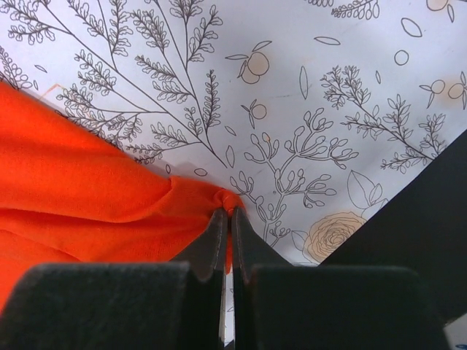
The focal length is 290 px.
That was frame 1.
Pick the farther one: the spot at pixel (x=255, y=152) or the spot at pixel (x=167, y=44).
The spot at pixel (x=255, y=152).
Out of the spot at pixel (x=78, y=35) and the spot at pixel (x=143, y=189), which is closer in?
I'd say the spot at pixel (x=78, y=35).
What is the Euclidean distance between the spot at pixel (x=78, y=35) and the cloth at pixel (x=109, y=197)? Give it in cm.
It comes to 7.2 centimeters.
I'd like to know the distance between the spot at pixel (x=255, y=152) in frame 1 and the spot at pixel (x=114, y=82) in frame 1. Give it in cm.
The distance is about 7.1 centimeters.
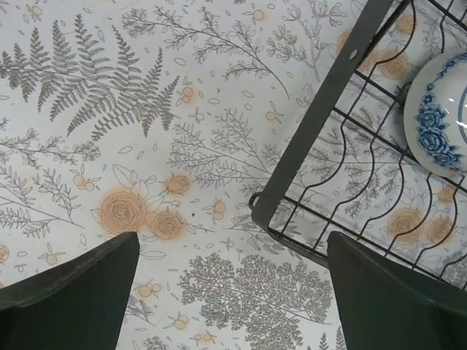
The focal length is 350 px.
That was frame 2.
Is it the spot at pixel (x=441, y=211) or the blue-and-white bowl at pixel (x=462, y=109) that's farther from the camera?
That would be the spot at pixel (x=441, y=211).
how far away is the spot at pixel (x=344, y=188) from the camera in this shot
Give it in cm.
About 34.2 centimeters.
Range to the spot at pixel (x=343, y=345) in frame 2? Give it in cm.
It's 35.8 centimeters away.
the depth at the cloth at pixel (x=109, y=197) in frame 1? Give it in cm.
Somewhere near 14.0 centimeters.
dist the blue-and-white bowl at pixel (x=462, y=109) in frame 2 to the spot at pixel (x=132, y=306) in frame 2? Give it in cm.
I get 33.6 centimeters.
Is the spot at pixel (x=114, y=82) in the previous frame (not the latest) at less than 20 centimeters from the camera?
Yes
